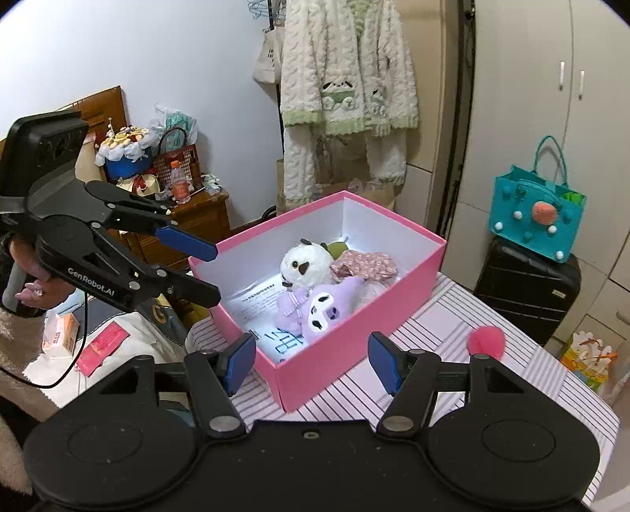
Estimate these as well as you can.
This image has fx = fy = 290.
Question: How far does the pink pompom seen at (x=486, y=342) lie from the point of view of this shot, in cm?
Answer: 32.2cm

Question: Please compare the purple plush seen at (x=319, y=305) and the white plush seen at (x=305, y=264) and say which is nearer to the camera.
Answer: the purple plush

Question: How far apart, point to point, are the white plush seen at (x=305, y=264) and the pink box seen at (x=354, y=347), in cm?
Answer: 14.3cm

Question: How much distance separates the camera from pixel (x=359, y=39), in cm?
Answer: 77.8cm

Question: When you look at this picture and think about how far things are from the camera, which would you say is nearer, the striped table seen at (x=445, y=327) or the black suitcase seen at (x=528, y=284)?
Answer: the striped table

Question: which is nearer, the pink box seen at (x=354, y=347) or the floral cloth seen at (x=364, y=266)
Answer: the pink box

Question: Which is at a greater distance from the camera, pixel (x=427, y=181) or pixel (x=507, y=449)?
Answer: pixel (x=427, y=181)

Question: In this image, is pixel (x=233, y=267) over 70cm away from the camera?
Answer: no

